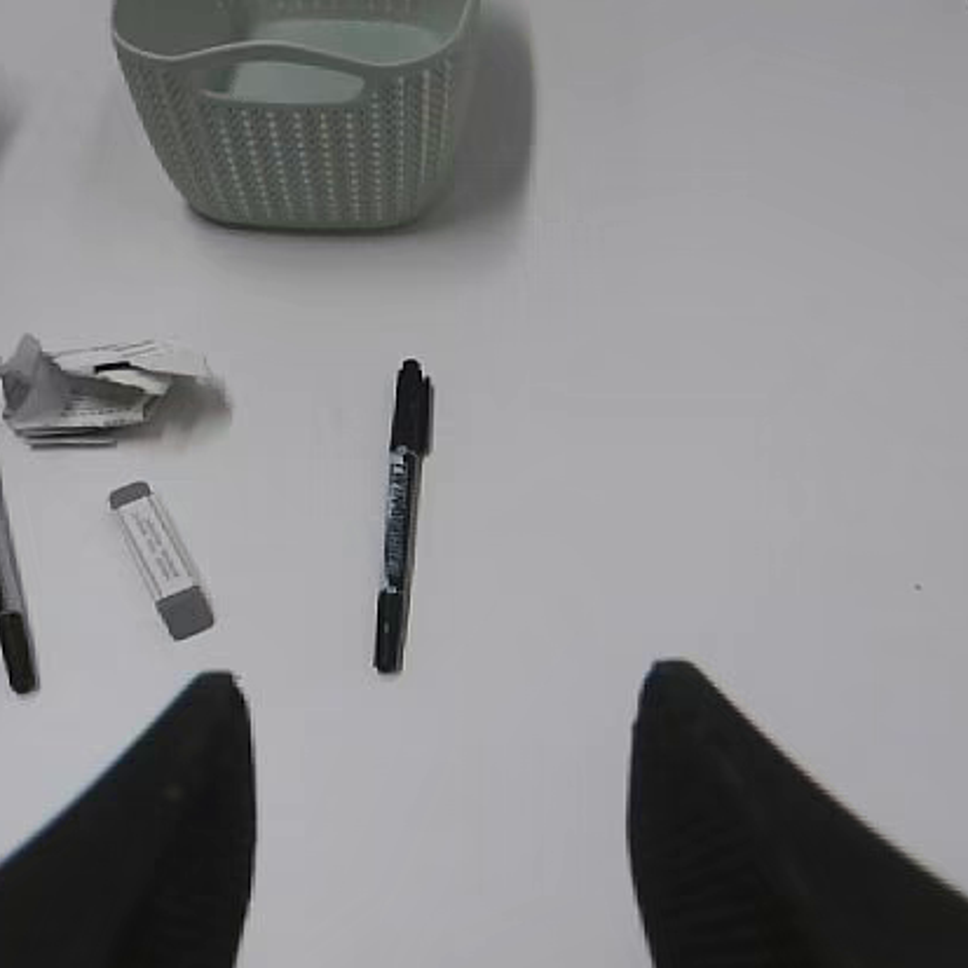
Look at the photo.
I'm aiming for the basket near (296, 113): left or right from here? Left.
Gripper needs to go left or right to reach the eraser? Easy: left.
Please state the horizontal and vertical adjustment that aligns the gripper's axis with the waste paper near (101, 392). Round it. Go 0.13 meters left and 0.07 meters down.
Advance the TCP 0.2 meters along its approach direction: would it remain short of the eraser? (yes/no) yes
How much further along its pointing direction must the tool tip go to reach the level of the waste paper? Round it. Approximately 0.33 meters.
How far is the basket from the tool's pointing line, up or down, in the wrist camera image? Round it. About 0.03 meters up.
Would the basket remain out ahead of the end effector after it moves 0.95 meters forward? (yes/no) no
